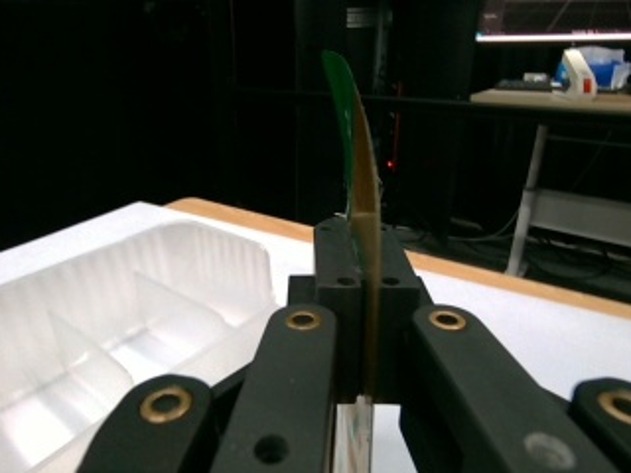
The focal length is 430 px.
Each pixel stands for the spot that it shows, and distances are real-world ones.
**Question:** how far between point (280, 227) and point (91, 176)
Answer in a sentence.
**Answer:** Measured in 3D, the distance from point (280, 227) to point (91, 176) is 0.9 meters.

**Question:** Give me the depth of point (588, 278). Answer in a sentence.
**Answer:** The z-distance from the camera to point (588, 278) is 1.6 meters.

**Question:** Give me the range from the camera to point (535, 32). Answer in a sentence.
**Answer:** The camera is separated from point (535, 32) by 1.4 meters.

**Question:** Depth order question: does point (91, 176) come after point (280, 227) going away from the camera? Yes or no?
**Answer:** Yes

